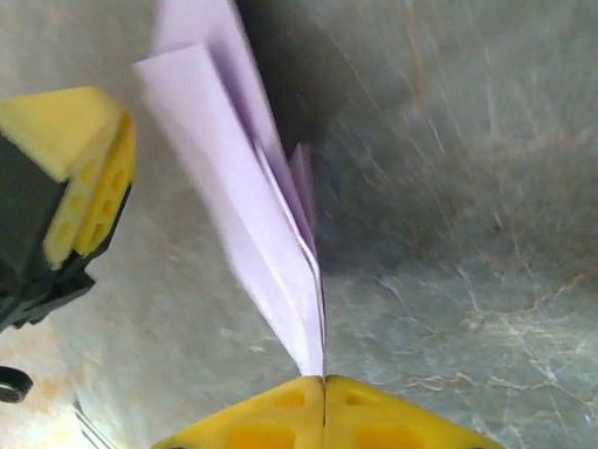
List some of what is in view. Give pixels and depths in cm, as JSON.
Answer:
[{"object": "paper plane", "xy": [236, 185], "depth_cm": 16.4}]

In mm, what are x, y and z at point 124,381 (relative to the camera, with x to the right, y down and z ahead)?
(-153, 139, 410)

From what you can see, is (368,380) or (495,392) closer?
(495,392)

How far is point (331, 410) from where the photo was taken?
75 millimetres

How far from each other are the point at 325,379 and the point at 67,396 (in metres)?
0.71

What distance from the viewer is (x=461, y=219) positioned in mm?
110

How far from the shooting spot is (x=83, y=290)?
0.726 ft

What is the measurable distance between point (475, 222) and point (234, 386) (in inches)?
6.86

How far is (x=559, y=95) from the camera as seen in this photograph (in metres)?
0.09

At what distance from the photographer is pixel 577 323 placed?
0.313ft

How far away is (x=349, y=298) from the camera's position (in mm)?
151

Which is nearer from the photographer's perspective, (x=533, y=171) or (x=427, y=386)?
(x=533, y=171)

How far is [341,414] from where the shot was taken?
2.88 inches

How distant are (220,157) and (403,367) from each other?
0.10m

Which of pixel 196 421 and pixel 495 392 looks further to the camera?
pixel 196 421

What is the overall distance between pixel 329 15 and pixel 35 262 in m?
0.13

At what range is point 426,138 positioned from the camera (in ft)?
0.36

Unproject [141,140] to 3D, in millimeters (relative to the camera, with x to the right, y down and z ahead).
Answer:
(-80, -42, 237)
